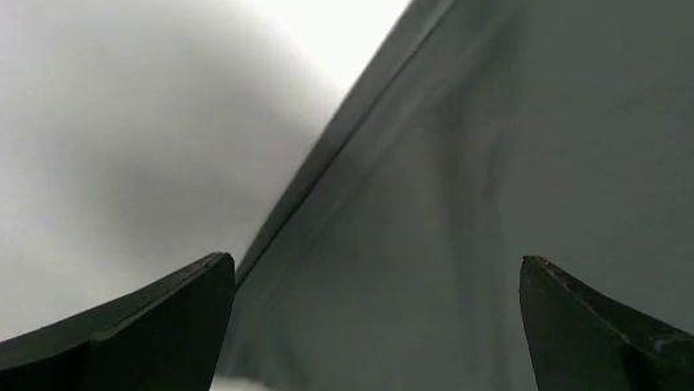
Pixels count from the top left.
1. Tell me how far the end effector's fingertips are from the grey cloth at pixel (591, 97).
19 centimeters.
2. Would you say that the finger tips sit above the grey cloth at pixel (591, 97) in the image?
No.
